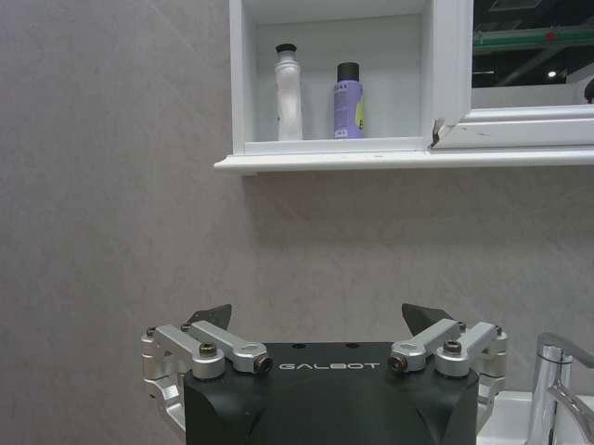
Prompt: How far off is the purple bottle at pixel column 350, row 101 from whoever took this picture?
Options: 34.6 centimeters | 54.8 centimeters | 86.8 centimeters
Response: 54.8 centimeters

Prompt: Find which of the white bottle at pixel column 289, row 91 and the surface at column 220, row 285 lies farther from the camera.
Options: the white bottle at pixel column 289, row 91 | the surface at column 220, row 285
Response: the surface at column 220, row 285

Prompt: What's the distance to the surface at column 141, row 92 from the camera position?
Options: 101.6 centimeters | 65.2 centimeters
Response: 65.2 centimeters

